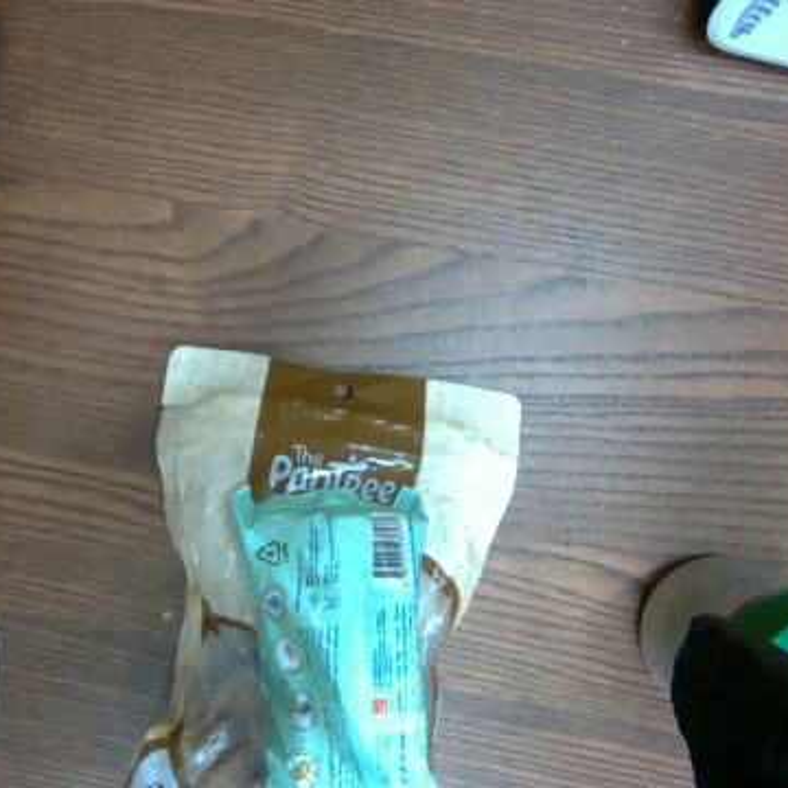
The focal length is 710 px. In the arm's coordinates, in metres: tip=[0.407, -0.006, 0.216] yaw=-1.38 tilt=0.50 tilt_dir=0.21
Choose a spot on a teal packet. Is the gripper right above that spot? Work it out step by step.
Teal packet: pixel (331, 543)
Going straight down, the gripper lands at: (327, 501)
Gap right in the image ≈ 0.001 m
Gap up in the image ≈ -0.015 m
Image right, in the arm's axes = (cos(yaw), sin(yaw)) = (cos(-1.38), sin(-1.38)) = (0.190, -0.982)
Image up, in the arm's axes = (-sin(yaw), cos(yaw)) = (0.982, 0.190)
Move = gap right * image right + gap up * image up = 0.001 * (0.190, -0.982) + (-0.015) * (0.982, 0.190) = (-0.015, -0.004) m
Target = tip + move = (0.407, -0.006) + (-0.015, -0.004) = (0.392, -0.010) m
Distance to move = sqrt((-0.015)^2 + (-0.004)^2) = 0.016 m
Lined up (within 0.02 m)? 0.016 < 0.02, so yes
